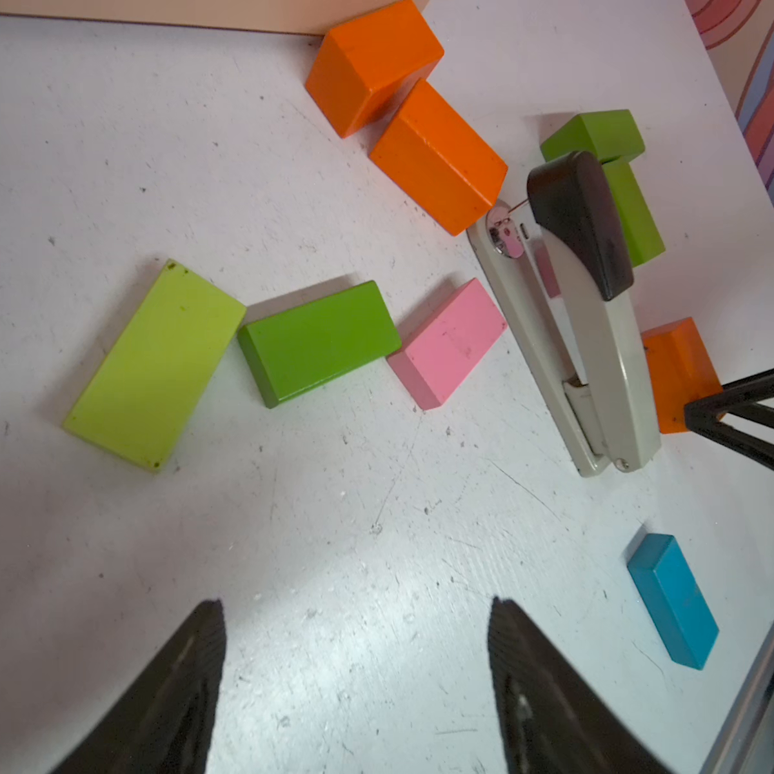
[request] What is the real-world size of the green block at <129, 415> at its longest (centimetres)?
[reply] 5.8 cm
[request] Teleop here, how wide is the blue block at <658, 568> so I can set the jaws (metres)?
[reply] 0.031 m
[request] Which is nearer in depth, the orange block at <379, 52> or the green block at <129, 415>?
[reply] the green block
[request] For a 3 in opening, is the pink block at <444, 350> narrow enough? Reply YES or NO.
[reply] YES
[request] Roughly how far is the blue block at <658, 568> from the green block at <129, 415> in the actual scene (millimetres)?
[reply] 261 mm
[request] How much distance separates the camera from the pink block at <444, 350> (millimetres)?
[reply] 190 mm
